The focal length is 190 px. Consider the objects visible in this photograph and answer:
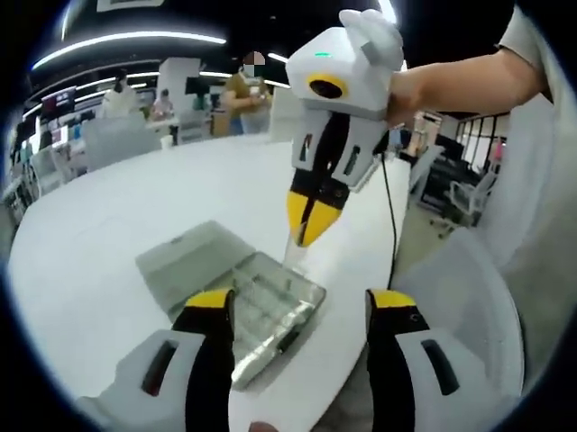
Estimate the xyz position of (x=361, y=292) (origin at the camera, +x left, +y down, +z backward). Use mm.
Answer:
(-105, 134, -281)

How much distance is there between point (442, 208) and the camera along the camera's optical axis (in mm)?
2447

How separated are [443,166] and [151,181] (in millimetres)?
3379

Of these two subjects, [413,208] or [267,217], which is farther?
[413,208]

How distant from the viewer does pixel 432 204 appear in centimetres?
256.3

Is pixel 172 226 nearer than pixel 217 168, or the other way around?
pixel 172 226

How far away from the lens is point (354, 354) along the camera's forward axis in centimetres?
18.6

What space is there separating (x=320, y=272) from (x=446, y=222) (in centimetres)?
302.9

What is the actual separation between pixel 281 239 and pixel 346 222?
179mm

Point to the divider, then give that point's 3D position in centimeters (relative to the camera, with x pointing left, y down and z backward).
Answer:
[296, 254], at (0.1, 4.4, -18.6)

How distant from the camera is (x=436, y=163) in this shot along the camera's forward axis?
7.775 feet

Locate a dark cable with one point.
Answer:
[393, 220]

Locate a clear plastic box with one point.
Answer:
(261, 310)

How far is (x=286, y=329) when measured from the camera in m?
0.172

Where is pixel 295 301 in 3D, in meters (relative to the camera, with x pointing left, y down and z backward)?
(0.002, 0.108, -0.208)

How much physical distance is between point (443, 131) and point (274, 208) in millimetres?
5104

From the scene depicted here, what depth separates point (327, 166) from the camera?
0.577ft

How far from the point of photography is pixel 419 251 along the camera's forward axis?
170.2 cm

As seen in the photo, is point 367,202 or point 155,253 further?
point 367,202

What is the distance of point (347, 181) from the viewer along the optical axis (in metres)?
0.150
